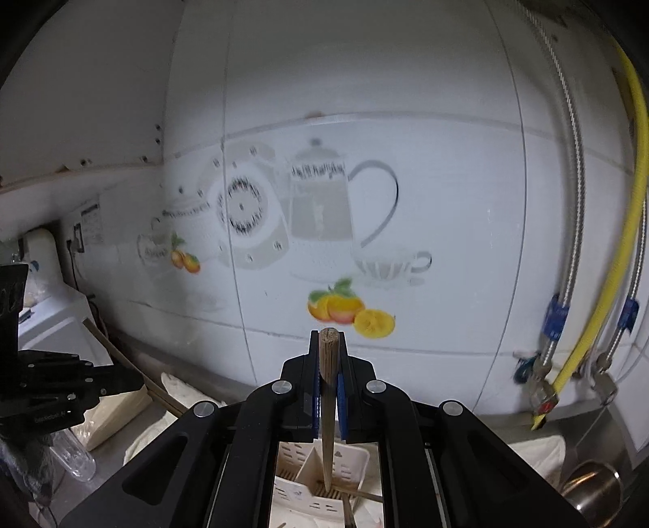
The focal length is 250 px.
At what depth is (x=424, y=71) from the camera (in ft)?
0.545

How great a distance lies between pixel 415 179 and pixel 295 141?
0.125 meters

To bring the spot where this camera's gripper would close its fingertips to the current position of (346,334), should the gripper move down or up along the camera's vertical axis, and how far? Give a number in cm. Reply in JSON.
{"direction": "down", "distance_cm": 3.0}

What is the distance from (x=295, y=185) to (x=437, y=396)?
308 mm

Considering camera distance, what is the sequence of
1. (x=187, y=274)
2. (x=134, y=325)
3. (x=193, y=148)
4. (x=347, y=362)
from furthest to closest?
(x=134, y=325)
(x=187, y=274)
(x=193, y=148)
(x=347, y=362)

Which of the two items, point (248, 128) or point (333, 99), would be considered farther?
point (248, 128)

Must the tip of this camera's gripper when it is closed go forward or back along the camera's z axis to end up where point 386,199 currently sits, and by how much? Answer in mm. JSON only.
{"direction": "forward", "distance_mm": 93}

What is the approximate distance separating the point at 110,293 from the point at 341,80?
2.169 ft

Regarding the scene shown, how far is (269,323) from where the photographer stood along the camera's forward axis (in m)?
0.313

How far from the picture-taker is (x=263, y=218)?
26.7cm

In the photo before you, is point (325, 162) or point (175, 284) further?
point (175, 284)

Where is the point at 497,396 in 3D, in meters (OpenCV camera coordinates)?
(0.235, 0.163, 0.248)

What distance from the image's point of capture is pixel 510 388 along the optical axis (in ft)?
0.787

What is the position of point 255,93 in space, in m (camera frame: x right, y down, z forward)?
(-0.077, -0.206, 0.220)

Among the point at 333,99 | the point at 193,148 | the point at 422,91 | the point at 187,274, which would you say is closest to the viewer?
the point at 422,91

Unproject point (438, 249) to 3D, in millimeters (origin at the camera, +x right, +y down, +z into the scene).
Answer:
(110, -25, 222)

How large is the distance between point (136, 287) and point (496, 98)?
24.69 inches

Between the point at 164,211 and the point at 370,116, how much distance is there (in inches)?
12.13

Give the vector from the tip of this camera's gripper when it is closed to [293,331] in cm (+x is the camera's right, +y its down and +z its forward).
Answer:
(-3.9, 3.2, 17.6)

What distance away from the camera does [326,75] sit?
195 millimetres

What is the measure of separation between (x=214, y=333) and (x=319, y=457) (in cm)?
23.7

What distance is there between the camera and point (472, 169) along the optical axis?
187 millimetres

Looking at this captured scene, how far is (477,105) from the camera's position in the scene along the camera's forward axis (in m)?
0.162

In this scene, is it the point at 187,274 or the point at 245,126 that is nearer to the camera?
the point at 245,126

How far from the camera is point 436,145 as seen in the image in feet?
0.626

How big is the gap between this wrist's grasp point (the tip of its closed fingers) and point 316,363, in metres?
0.036

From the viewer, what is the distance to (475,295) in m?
0.224
